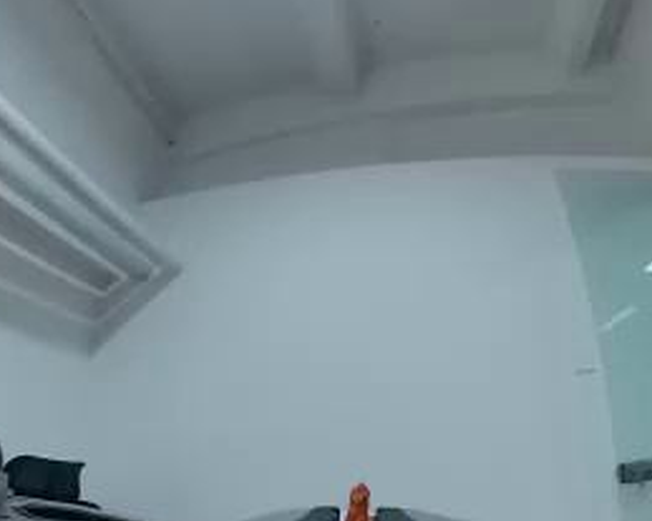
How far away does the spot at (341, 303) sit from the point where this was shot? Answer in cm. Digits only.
163.7

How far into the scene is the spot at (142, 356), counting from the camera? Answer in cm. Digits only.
178.0

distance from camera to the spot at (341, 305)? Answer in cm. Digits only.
163.3

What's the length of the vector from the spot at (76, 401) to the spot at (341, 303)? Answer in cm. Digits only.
145.7

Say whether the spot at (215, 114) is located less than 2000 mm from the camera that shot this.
No

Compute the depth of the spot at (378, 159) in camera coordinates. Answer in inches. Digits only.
86.6

